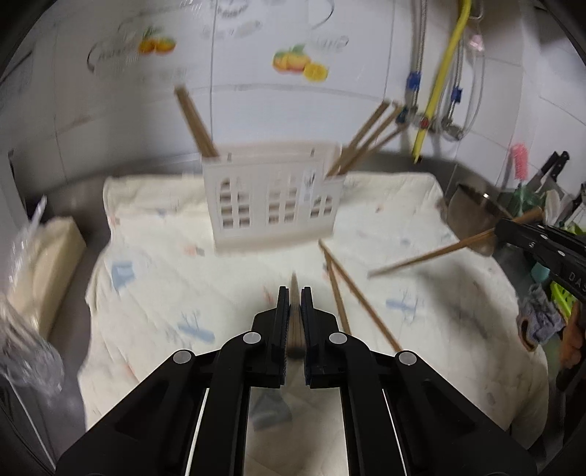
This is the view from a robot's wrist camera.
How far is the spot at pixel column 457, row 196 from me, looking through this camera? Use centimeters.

38.9 centimeters

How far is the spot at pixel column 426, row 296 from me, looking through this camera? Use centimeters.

27.8 centimeters

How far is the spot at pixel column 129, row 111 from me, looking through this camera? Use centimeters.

25.6 centimeters

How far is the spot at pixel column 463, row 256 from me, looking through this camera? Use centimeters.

35.5 centimeters

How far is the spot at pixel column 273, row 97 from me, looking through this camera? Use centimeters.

32.9 centimeters

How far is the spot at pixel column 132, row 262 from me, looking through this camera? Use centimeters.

26.7 centimeters

